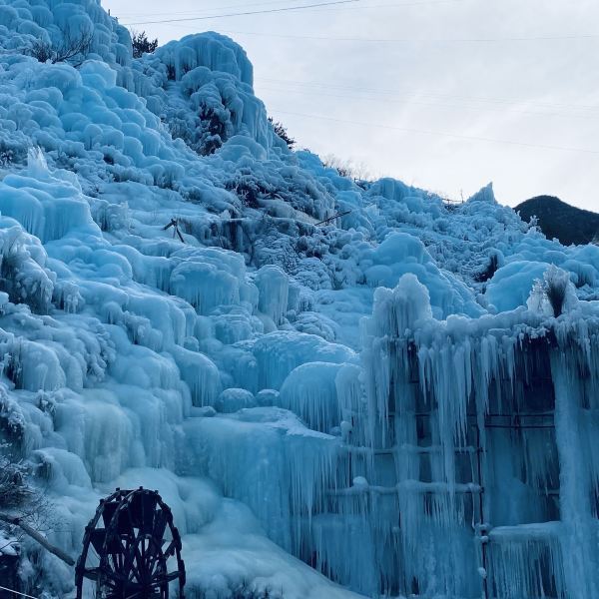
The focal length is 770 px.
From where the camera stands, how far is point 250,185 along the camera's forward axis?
25.3m

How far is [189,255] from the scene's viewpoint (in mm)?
17094

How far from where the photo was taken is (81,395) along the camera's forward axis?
1144 cm

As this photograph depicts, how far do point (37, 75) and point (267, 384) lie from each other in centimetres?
1438

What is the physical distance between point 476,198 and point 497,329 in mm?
29108

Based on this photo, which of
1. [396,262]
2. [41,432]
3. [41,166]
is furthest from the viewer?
[396,262]

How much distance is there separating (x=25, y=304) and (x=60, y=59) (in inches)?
749

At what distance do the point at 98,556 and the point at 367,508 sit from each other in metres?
4.38

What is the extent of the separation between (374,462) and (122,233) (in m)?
8.90

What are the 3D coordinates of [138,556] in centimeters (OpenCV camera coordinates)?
(-218, 348, 1041)

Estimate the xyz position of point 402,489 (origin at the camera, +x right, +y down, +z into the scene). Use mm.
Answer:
(1615, 2972, 12031)

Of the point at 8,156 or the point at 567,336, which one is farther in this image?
the point at 8,156

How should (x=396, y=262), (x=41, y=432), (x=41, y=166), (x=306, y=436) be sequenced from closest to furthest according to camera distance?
1. (x=41, y=432)
2. (x=306, y=436)
3. (x=41, y=166)
4. (x=396, y=262)

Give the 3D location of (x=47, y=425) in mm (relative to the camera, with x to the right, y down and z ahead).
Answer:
(-3402, 1704, 10391)

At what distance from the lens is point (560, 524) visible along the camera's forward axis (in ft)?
36.9

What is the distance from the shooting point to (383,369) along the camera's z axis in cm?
1245

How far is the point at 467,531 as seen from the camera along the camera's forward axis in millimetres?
11906

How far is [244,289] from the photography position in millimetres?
17000

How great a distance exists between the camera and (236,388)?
46.3 feet

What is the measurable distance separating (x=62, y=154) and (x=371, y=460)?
13968 millimetres

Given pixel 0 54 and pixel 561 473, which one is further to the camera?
pixel 0 54

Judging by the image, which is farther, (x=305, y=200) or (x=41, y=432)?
(x=305, y=200)

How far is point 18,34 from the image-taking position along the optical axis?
28.3m
